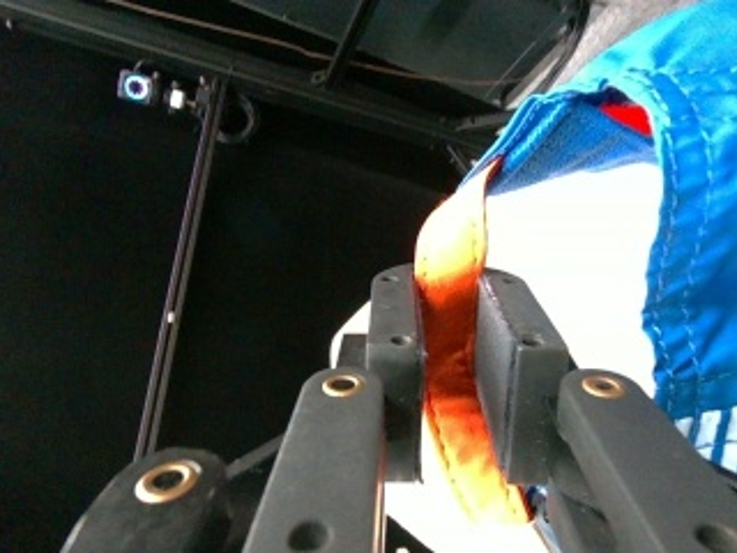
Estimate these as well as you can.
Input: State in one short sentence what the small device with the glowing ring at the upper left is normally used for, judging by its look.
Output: It looks like a camera, which is normally used for capturing images or video.
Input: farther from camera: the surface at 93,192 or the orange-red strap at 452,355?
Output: The more distant is the surface at 93,192.
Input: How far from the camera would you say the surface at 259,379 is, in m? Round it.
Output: It's roughly 1.3 m from the lens.
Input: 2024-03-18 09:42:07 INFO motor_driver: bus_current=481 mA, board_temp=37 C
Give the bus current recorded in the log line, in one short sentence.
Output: The recorded bus current is 481 mA.
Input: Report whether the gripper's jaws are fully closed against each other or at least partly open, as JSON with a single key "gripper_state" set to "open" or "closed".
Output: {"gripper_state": "open"}
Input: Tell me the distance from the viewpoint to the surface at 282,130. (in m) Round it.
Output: The surface at 282,130 sits about 1.6 m away.
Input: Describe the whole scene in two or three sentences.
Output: A dark gray two-jawed gripper has an orange strap between its jaws. Blue stitched fabric and a bright white area are on the right, while the background is mostly black with a dark metal frame and a small device with a glowing ring.
